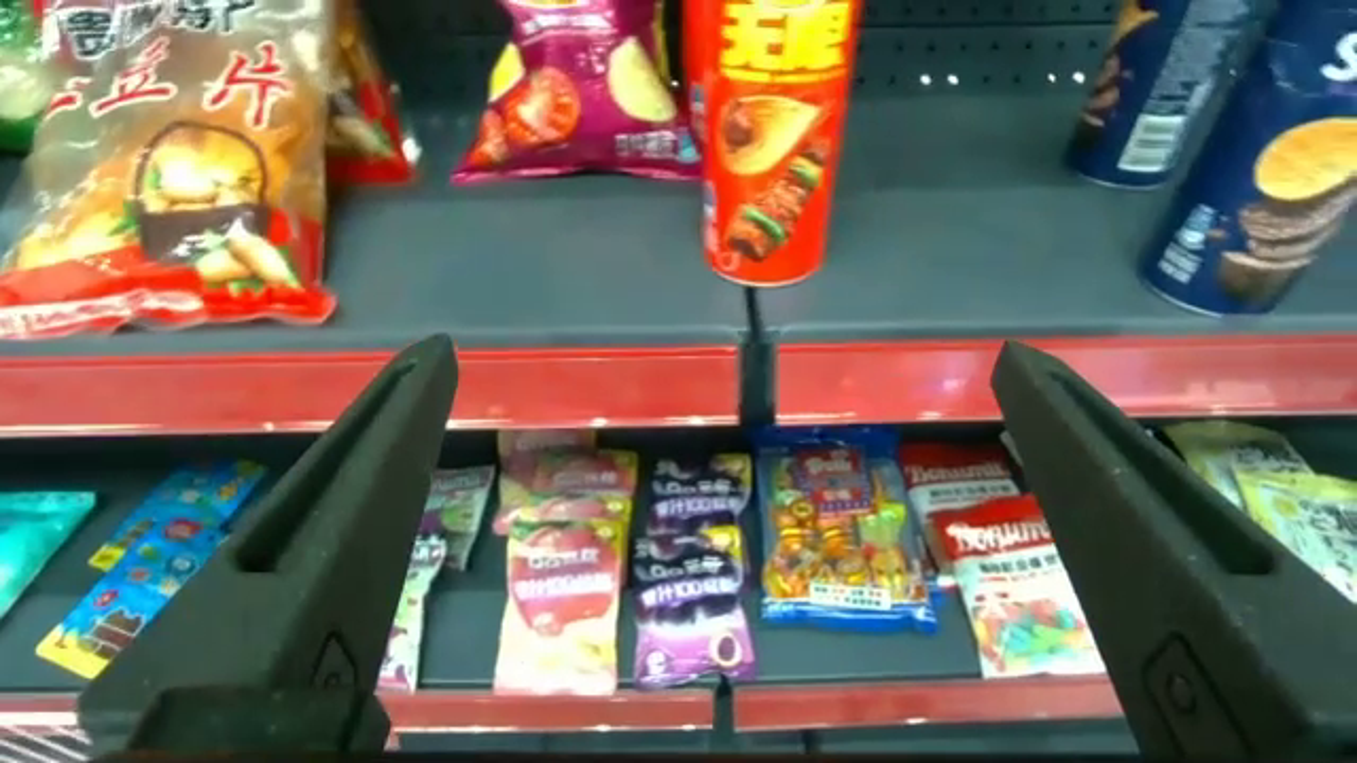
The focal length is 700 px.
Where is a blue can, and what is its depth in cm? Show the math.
Pixel: (1175, 34)
Edge pixels: (1104, 63), (1204, 103)
Size in the image = sqrt((1204 - 1104)^2 + (103 - 63)^2) = 108 px
True size ≈ 5.9 cm
Depth = focal length * true size / size in the image = 700 * 5.9 / 108 = 38.2 cm
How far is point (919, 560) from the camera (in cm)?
68.0
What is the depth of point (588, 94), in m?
0.418
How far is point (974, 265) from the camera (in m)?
0.376
